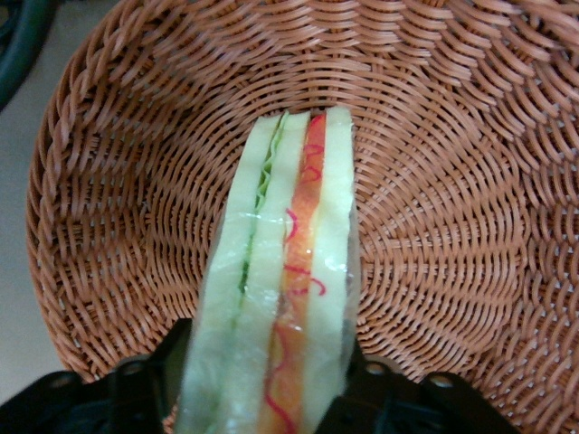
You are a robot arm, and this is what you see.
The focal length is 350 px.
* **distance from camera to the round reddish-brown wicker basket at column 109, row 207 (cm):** 19.4
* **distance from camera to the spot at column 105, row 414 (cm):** 9.2
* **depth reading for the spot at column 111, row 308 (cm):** 20.2
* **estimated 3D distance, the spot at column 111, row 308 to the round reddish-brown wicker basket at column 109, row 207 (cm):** 5.9
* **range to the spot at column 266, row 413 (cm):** 10.7
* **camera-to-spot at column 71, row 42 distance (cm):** 20.2
